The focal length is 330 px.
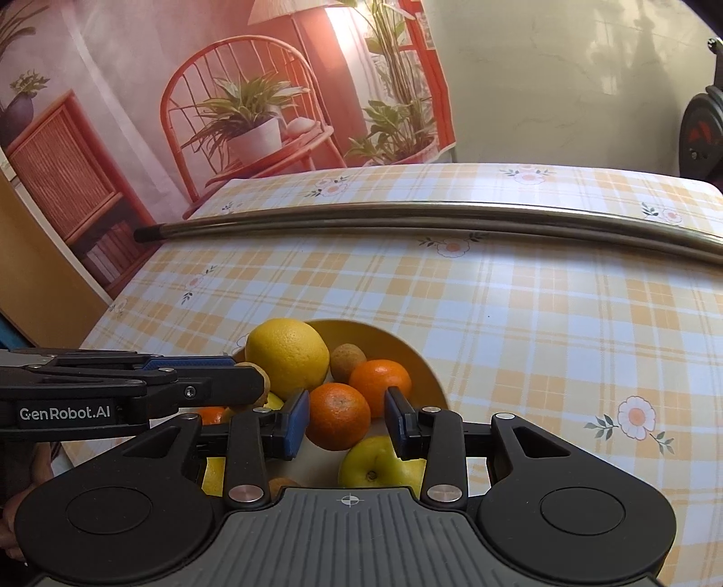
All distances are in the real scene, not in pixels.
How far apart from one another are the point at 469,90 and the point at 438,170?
3.106 ft

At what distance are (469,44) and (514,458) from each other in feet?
4.426

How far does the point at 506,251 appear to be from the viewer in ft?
0.901

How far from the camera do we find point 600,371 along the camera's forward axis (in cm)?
17.7

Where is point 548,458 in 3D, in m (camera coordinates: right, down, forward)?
(0.046, 0.032, 0.062)

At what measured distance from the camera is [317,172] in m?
0.534

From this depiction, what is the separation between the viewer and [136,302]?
0.437 m

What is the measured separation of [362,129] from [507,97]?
0.625m

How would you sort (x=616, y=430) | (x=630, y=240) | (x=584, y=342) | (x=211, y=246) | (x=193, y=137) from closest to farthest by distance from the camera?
(x=616, y=430) < (x=584, y=342) < (x=630, y=240) < (x=211, y=246) < (x=193, y=137)

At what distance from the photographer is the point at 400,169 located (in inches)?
17.64

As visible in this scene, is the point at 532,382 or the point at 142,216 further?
the point at 142,216

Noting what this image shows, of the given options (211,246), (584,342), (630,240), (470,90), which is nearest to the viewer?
(584,342)

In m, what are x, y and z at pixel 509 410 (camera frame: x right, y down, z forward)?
(0.102, 0.059, 0.187)

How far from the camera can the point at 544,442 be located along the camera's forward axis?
0.072 meters

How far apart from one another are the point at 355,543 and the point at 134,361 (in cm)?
16.3

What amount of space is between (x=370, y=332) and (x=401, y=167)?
322 millimetres

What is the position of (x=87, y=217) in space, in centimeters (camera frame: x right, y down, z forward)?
(-57.9, -22.1, 57.2)

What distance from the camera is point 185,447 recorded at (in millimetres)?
71

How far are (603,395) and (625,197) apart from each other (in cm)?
26.1

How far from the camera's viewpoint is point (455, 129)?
1.145 meters

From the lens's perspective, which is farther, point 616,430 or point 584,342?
point 584,342

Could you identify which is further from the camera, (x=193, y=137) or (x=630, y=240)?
(x=193, y=137)

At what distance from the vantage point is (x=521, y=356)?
208 mm
